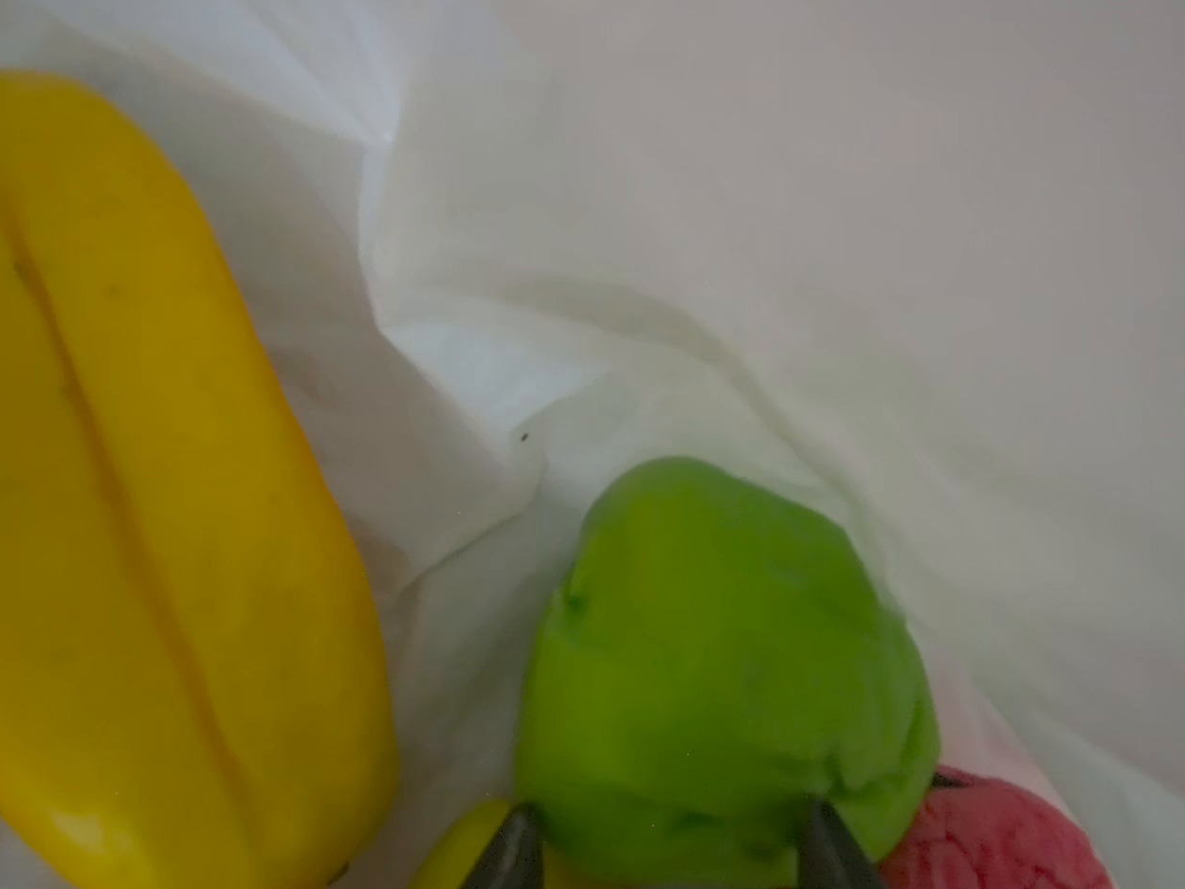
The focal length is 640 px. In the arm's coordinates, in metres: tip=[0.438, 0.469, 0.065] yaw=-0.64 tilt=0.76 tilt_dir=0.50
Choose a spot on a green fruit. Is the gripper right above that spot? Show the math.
Green fruit: at (714, 658)
Where the gripper would land: (662, 838)
Error right in the image ≈ 0.006 m
Error up in the image ≈ 0.024 m
Image right, in the arm's axes = (cos(yaw), sin(yaw)) = (cos(-0.64), sin(-0.64)) = (0.802, -0.597)
Image up, in the arm's axes = (-sin(yaw), cos(yaw)) = (0.597, 0.802)
Move = error right × image right + error up × image up = 0.006 × (0.802, -0.597) + 0.024 × (0.597, 0.802) = (0.019, 0.016) m
New position = tip + move = (0.438, 0.469) + (0.019, 0.016) = (0.457, 0.485) m
Distance to move = √(0.019² + 0.016²) = 0.025 m
Lined up (within 0.02 m)? 0.025 ≥ 0.02, so no
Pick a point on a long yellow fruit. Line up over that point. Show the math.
Long yellow fruit: at (72, 480)
Where the gripper would land: (662, 838)
Error right in the image ≈ -0.080 m
Error up in the image ≈ 0.047 m
Image right, in the arm's axes = (cos(yaw), sin(yaw)) = (cos(-0.64), sin(-0.64)) = (0.802, -0.597)
Image up, in the arm's axes = (-sin(yaw), cos(yaw)) = (0.597, 0.802)
Move = error right × image right + error up × image up = -0.080 × (0.802, -0.597) + 0.047 × (0.597, 0.802) = (-0.036, 0.085) m
New position = tip + move = (0.438, 0.469) + (-0.036, 0.085) = (0.402, 0.554) m
Distance to move = √((-0.036)² + 0.085²) = 0.092 m
Lined up before the move (within 0.02 m)? 0.092 ≥ 0.02, so no
